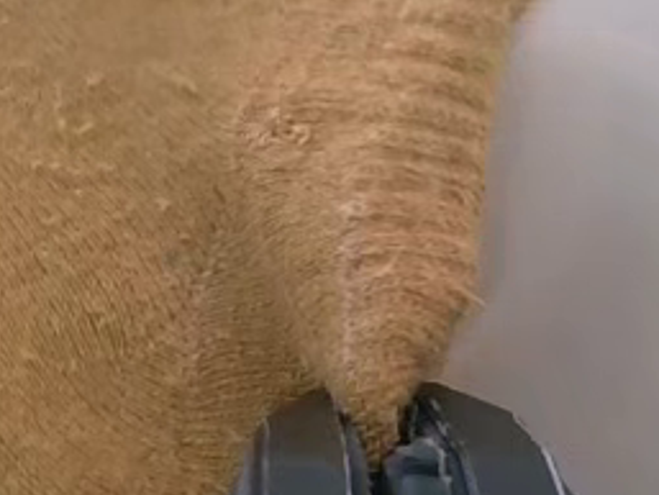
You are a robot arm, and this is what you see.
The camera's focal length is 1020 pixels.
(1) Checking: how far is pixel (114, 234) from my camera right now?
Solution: 0.109m
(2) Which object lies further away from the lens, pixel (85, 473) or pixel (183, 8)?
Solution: Pixel (183, 8)
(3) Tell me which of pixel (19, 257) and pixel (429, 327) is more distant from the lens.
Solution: Pixel (19, 257)
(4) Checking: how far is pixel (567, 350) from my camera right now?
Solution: 0.105m
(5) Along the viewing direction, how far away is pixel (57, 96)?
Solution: 0.121m
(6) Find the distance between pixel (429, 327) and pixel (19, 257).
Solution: 0.048m
